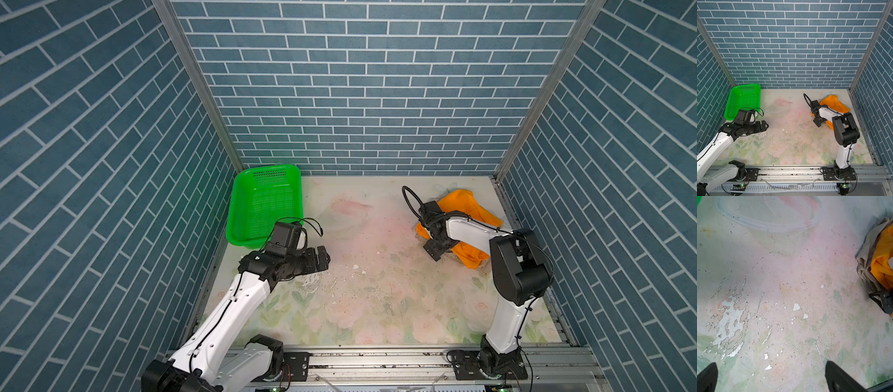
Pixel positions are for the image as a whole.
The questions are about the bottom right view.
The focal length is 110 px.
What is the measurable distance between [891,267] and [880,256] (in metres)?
0.036

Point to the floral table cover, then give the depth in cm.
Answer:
(728,318), 18.4 cm

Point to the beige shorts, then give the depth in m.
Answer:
[864,264], 0.412 m

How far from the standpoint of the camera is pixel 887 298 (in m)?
0.358

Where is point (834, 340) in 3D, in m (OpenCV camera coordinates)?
(0.108, 0.127, 0.341)

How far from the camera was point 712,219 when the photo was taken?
0.182 m

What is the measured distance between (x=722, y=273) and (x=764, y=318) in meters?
0.117

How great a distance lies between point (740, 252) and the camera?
0.206 metres

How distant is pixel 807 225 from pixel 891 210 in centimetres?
45.8

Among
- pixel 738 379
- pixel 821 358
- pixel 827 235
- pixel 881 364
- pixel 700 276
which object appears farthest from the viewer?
pixel 881 364

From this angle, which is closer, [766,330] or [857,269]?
[766,330]

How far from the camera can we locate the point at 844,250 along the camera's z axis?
38.8 cm

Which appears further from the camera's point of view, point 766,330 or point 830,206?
point 830,206

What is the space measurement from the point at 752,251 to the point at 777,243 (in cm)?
6.2

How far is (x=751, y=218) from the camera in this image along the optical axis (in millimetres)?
224

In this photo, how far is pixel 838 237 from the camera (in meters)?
0.377

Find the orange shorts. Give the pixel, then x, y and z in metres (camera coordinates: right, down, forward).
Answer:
[889, 240], at (0.257, -0.138, 0.389)

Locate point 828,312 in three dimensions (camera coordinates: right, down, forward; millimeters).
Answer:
(88, 50, 334)

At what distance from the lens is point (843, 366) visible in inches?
14.13

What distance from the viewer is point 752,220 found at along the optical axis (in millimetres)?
225
